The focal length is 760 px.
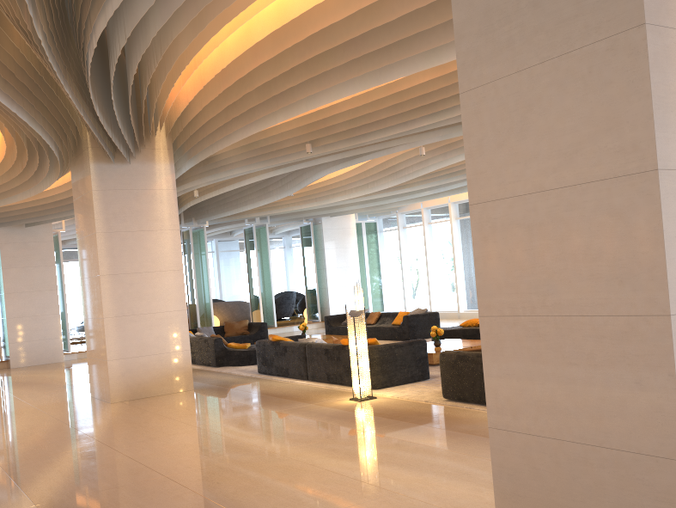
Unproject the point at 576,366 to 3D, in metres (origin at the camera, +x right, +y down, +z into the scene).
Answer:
(1.16, 0.55, 3.61)

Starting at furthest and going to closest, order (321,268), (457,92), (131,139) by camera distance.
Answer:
(321,268) → (131,139) → (457,92)

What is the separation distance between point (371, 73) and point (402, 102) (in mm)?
2182

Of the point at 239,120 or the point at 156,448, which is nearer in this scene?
the point at 156,448

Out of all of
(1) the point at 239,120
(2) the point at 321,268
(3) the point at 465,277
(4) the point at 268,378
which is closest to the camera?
(1) the point at 239,120

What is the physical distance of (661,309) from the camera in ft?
10.4

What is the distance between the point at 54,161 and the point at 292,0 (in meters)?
7.04

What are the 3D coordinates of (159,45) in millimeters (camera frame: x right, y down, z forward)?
(-1688, -1980, 7457)

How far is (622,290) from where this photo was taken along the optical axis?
3.35 m

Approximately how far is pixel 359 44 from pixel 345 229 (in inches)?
684

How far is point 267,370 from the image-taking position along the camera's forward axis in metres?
12.8

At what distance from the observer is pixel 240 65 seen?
8.59m

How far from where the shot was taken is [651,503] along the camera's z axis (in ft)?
10.7

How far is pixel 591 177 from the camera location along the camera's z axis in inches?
137

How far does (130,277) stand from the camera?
11643 mm

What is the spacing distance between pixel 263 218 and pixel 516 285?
20722 mm

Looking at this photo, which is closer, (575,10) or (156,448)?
(575,10)

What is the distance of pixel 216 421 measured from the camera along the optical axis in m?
8.92

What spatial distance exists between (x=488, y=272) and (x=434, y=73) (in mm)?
5548

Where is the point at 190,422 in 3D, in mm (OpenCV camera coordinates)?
(-1726, 1977, 9049)

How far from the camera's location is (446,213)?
912 inches

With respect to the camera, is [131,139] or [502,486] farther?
[131,139]

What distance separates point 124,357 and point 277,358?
2376mm
